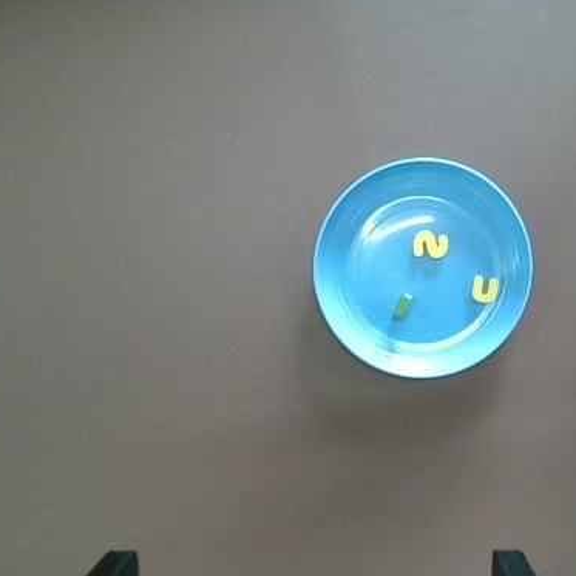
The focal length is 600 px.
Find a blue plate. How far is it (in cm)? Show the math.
Location: (406, 306)
Opposite edges: (345, 345), (500, 190)
Span in the image = sqrt((500 - 345)^2 + (345 - 190)^2) = 219 px
Actual span: about 19.6 cm
Distance = focal length * actual span / span in the image = 600 * 19.6 / 219 = 53.7 cm
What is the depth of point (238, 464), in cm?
58.3
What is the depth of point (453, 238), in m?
0.554
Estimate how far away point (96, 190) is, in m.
0.555
